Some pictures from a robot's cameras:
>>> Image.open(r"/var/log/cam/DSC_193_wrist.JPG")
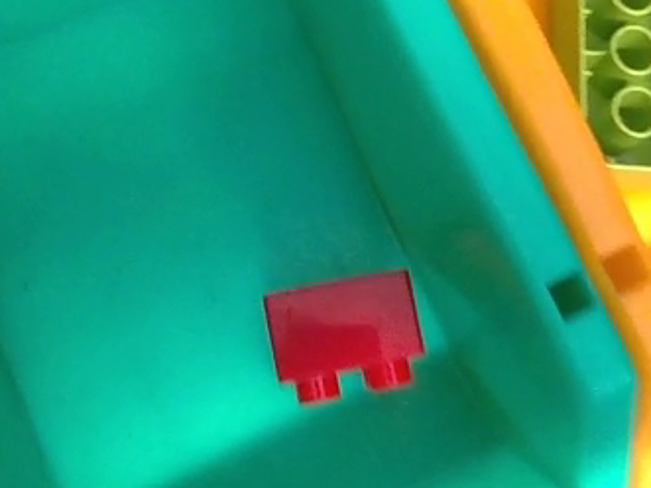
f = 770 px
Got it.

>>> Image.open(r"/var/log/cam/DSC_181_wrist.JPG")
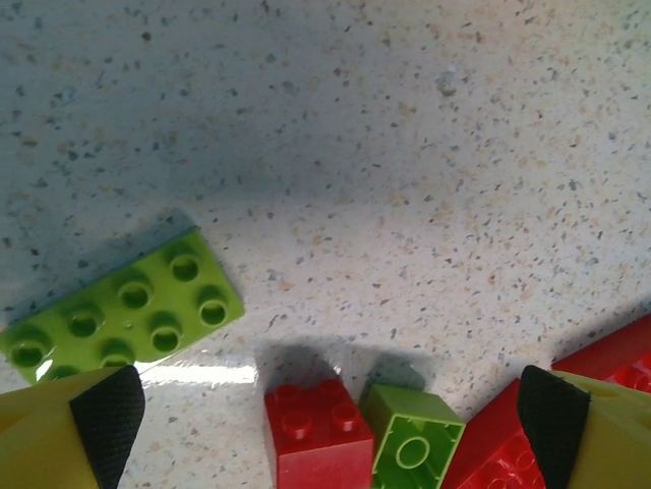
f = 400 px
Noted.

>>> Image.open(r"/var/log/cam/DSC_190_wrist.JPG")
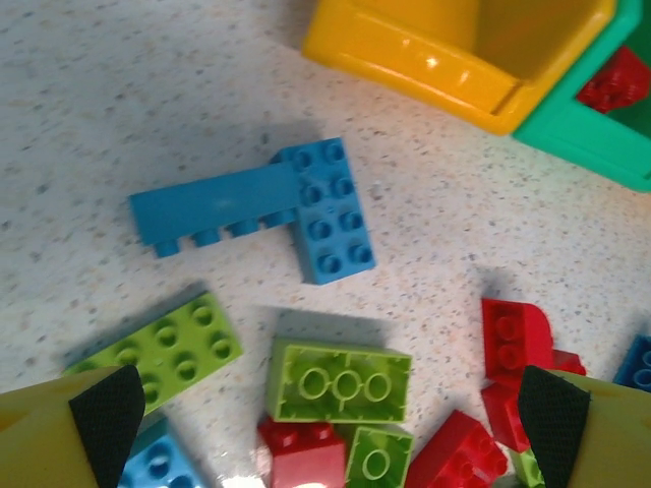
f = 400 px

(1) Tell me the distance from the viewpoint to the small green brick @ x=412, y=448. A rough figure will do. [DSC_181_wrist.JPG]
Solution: Looks like 6 inches.
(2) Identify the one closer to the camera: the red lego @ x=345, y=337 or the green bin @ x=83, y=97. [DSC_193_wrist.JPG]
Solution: It looks like the red lego is nearer.
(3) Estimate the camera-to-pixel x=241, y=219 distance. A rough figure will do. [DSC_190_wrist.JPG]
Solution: Somewhere near 6 inches.
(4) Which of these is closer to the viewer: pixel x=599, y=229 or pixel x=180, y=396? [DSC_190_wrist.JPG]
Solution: Pixel x=180, y=396 is nearer the lens.
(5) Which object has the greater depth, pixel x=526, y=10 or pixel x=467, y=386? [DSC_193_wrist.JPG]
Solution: That's pixel x=467, y=386.
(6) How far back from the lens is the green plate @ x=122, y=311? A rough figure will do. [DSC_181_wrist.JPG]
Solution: About 5 inches.
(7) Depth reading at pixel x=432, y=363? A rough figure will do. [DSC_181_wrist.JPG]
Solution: It's about 6 inches away.
